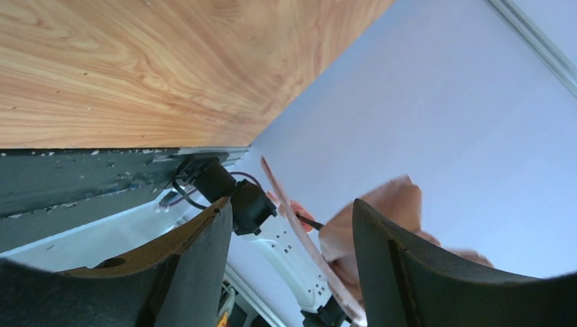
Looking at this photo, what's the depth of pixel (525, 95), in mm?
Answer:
Approx. 783 mm
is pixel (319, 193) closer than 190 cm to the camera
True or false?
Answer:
True
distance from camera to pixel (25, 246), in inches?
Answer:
Approx. 11.2 in
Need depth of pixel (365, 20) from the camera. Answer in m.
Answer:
Approx. 0.671 m
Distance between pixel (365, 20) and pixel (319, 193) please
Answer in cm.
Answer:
Approx. 44.7 cm
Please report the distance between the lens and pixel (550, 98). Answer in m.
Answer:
Approx. 0.777 m
